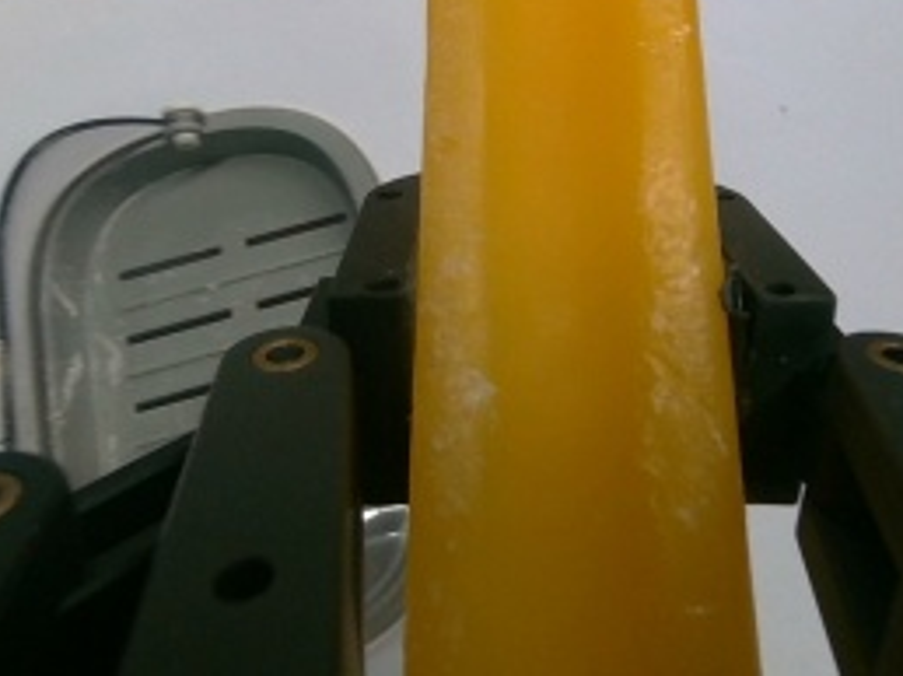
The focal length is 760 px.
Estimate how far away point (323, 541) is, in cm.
5.5
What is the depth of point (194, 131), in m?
0.180
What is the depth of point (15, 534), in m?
0.055
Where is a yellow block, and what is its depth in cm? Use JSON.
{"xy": [579, 544], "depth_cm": 7.0}
